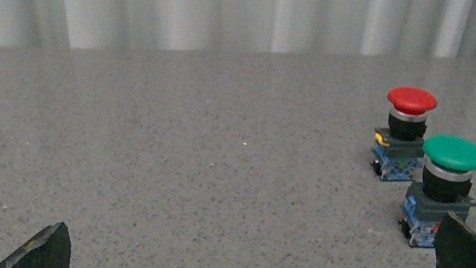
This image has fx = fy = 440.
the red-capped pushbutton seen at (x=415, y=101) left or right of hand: Right.
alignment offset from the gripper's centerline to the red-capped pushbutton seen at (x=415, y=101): 161mm to the right / 80mm down.
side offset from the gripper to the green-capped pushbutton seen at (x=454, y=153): 152mm to the right.
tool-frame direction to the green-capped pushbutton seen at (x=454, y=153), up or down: Down.
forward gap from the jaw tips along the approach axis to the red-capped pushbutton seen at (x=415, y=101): 243mm.
